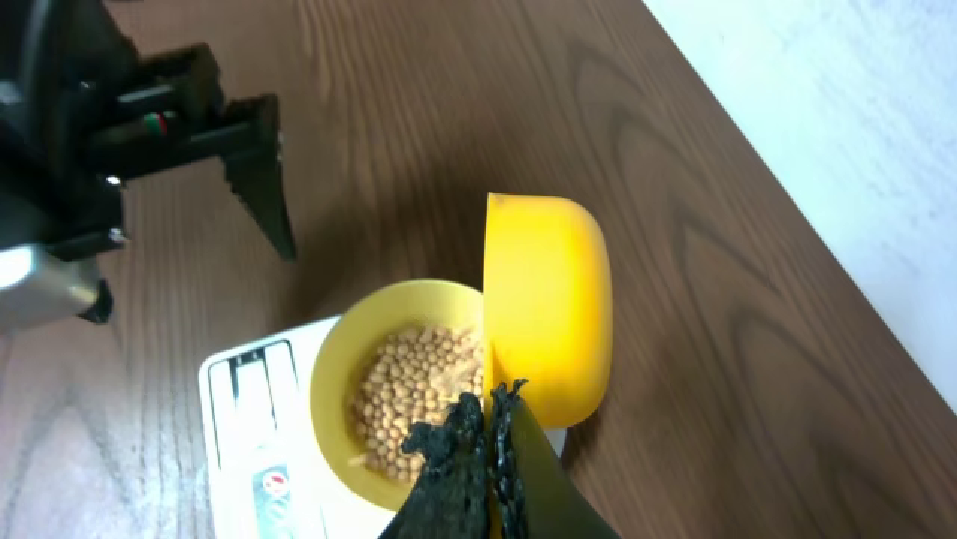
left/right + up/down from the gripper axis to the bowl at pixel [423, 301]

It's 30 millimeters to the left and 63 millimeters down.

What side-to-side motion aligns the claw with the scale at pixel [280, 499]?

Maybe 113 millimeters to the left.

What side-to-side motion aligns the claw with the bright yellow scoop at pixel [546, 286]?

Maybe 17 millimeters to the right.

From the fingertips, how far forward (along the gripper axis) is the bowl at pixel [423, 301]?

174 millimeters.

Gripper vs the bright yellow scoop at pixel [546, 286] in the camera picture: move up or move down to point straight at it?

In the picture, up.

